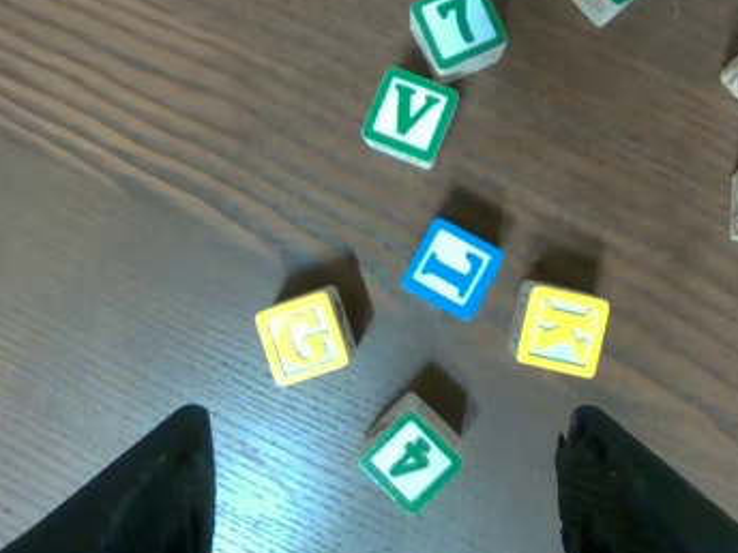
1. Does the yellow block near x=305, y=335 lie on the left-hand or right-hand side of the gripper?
Left, judging by the image.
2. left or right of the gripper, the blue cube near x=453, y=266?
Should be right.
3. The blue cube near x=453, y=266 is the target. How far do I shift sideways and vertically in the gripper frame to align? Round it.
To center the blue cube near x=453, y=266 on the tool axis, the gripper moves 3 cm to the right and 7 cm down.
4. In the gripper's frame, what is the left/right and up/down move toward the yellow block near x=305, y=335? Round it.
Move the gripper 3 cm to the left and 9 cm down.
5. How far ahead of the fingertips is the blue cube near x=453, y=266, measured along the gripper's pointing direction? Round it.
Close to 16 cm.
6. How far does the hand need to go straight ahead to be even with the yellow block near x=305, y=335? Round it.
The yellow block near x=305, y=335: 15 cm.
